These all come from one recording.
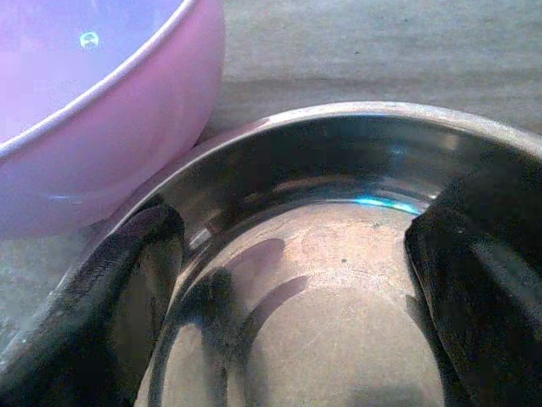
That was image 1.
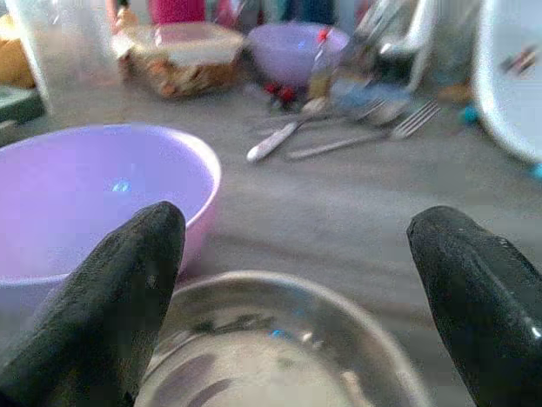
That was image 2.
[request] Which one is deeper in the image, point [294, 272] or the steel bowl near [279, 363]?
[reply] point [294, 272]
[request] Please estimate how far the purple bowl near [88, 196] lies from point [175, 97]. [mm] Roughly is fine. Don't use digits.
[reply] two hundred sixty-two millimetres
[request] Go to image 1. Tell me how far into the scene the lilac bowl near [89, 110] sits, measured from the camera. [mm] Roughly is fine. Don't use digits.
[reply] seventy millimetres
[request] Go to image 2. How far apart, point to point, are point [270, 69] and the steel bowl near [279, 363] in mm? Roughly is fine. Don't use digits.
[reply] three hundred ninety-eight millimetres
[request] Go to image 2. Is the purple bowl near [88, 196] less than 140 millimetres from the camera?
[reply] no
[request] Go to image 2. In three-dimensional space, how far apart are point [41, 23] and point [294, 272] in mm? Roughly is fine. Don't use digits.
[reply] three hundred eighteen millimetres
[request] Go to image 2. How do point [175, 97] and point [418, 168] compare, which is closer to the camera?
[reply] point [418, 168]
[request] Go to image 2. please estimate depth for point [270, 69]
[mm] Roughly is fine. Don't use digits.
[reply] four hundred sixty-five millimetres
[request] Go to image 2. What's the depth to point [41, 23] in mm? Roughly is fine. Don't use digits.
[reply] three hundred fourteen millimetres
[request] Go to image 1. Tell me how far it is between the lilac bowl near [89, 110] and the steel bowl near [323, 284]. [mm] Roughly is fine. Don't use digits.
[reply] seventy-three millimetres
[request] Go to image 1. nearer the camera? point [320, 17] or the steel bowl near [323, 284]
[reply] the steel bowl near [323, 284]
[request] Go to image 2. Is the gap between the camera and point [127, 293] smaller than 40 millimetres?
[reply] no
